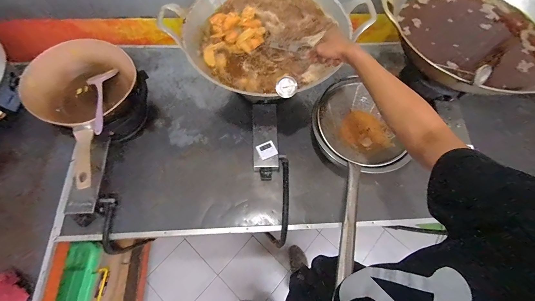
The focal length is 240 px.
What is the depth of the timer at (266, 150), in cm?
77.3
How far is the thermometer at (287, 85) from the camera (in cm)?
59.9
